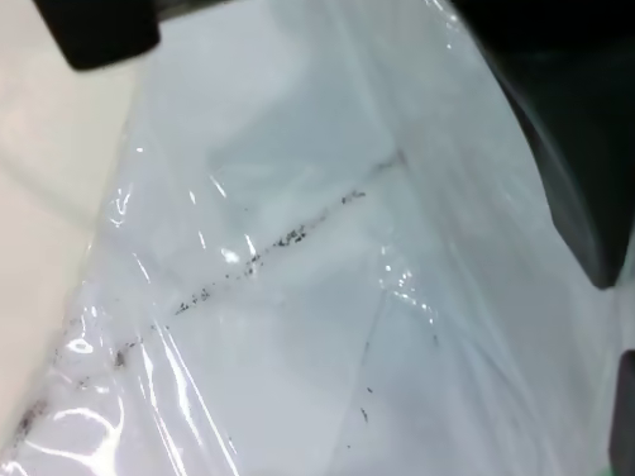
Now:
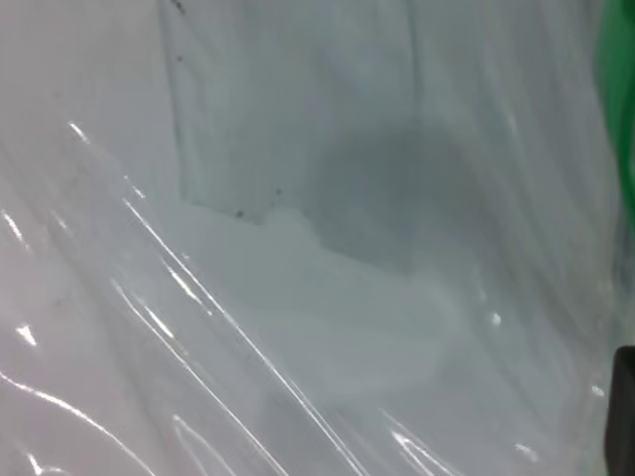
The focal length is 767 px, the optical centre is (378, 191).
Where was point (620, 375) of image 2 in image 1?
on the gripper
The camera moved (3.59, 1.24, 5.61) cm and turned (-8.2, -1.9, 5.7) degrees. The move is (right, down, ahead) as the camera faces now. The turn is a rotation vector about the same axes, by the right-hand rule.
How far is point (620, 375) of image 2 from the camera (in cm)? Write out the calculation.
In image 1: it moves with the camera, so can't triangulate
Depth by eye ≈ 11.5 cm
